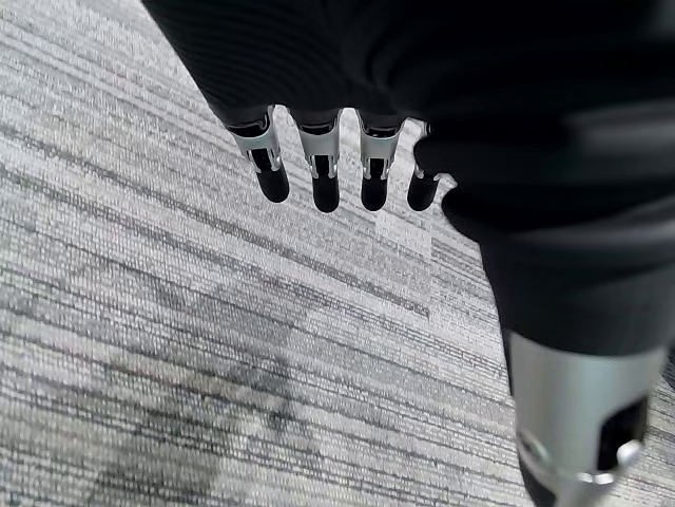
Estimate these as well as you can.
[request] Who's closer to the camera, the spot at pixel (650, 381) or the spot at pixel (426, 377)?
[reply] spot at pixel (650, 381)
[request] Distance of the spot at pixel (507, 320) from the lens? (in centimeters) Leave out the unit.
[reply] 6.9
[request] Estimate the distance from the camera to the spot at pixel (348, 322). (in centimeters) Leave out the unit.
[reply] 31.6
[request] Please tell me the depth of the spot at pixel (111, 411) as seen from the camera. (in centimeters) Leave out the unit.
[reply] 20.1
